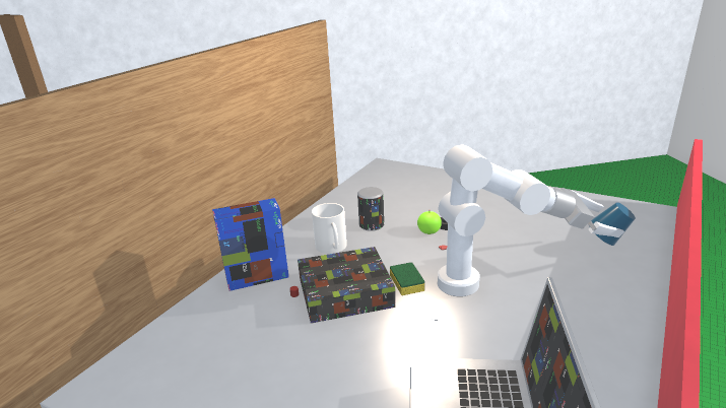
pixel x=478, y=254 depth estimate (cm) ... 141
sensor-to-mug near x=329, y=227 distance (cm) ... 142
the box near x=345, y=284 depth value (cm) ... 121
